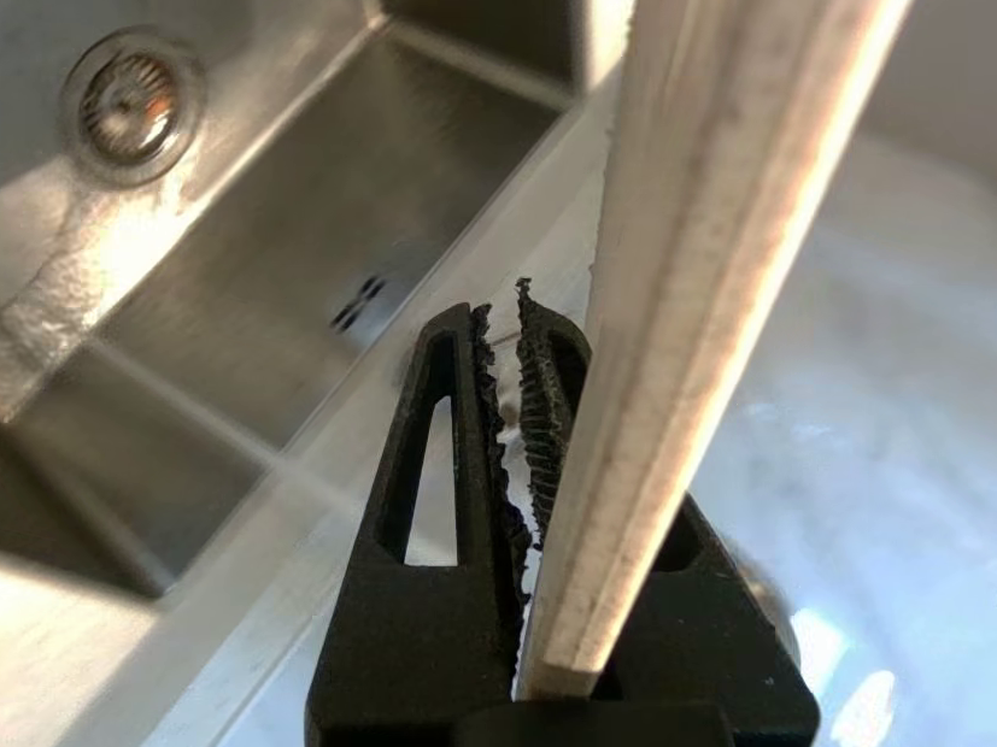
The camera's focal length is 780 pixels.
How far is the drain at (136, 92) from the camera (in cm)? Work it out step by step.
True span ≈ 11.1 cm
Edge pixels: (95, 176), (165, 37)
Span in the image = √((165 - 95)² + (176 - 37)²) = 156 px
Distance from the camera = focal length × true span / span in the image = 780 × 11.1 / 156 = 55.5 cm
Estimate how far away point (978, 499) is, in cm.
54.8
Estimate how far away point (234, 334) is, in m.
0.60
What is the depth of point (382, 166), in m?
0.64
